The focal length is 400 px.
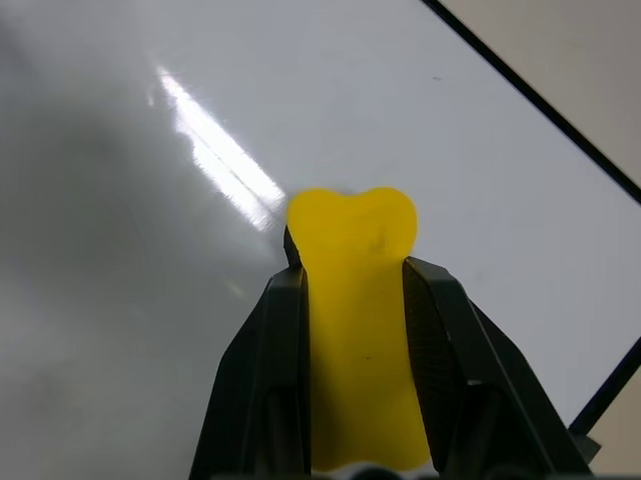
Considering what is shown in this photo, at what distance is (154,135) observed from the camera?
0.114 meters

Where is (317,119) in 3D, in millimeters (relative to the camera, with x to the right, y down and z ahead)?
(1, -37, 121)

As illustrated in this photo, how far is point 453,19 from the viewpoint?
0.421ft

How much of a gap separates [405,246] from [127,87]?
0.299 feet

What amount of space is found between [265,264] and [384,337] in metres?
0.040

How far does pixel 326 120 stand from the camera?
0.121 meters

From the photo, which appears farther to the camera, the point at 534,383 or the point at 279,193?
the point at 279,193

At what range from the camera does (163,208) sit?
0.366 feet

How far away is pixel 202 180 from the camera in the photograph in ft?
0.374

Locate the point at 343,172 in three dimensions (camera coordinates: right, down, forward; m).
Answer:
(0.008, -0.020, 0.120)

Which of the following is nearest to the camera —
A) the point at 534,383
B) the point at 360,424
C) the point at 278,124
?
the point at 534,383

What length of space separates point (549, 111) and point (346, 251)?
0.090 m

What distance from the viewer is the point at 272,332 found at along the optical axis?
0.227 feet

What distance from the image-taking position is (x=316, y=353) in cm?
9.0

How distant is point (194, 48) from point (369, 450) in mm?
118

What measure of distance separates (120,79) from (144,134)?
0.018 metres

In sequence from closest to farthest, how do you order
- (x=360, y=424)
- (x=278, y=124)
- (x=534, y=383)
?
(x=534, y=383)
(x=360, y=424)
(x=278, y=124)

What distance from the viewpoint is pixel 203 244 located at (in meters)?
0.112

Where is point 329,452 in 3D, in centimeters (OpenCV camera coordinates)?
(0.3, 4.5, 8.3)

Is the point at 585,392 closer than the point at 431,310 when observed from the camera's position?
No

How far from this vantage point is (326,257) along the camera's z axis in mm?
95

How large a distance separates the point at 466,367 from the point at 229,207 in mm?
77
